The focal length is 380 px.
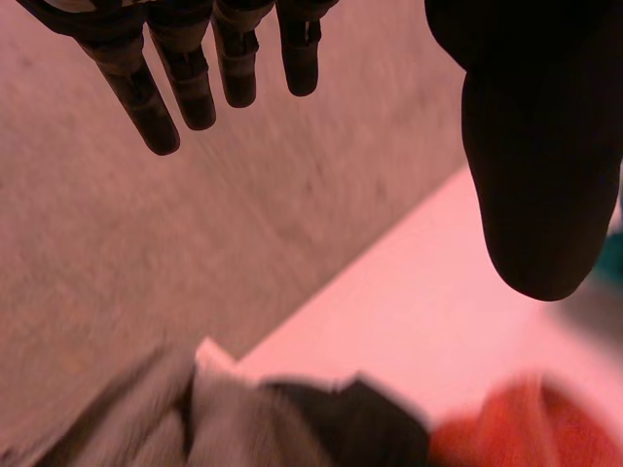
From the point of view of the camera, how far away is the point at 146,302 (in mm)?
525

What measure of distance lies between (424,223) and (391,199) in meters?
0.098

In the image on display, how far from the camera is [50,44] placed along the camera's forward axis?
0.491m

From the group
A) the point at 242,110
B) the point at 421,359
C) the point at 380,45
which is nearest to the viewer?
the point at 421,359

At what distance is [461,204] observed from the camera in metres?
0.578

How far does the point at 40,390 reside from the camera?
18.63 inches

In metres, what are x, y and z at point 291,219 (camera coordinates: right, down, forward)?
(-0.033, -0.028, 0.614)

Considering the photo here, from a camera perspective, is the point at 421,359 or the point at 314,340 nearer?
the point at 421,359

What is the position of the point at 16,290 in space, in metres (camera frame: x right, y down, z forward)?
(-0.366, 0.066, 0.467)

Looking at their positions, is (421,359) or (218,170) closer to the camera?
(421,359)

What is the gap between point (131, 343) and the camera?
51.6cm

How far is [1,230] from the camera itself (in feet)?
1.520

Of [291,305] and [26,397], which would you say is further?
[291,305]

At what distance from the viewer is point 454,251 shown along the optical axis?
45.4cm

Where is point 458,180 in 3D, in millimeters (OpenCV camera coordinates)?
(270, -105, 708)

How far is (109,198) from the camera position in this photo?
512 millimetres

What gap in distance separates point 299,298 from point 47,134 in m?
0.414

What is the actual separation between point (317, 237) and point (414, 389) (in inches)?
14.31

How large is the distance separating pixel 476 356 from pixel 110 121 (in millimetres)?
522

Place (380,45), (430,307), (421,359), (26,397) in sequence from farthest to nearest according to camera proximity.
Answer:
1. (380,45)
2. (26,397)
3. (430,307)
4. (421,359)

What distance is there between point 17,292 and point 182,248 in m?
0.202

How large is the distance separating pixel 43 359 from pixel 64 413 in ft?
0.247

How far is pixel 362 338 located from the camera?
407 millimetres
